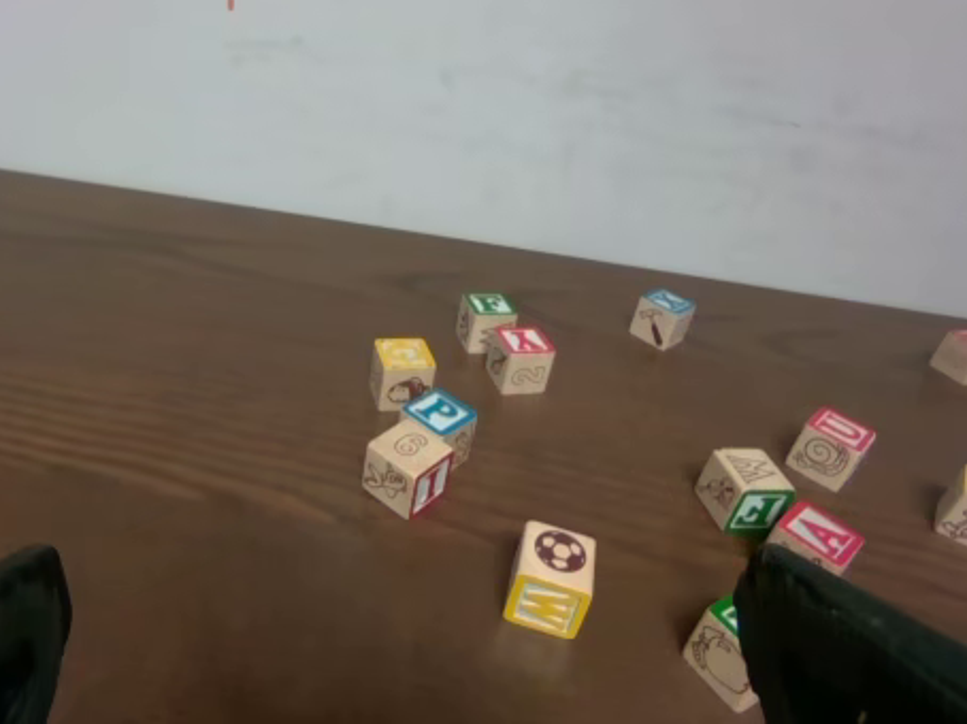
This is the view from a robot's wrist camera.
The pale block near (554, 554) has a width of 3.1 cm.
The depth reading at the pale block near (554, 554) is 28.0 cm.
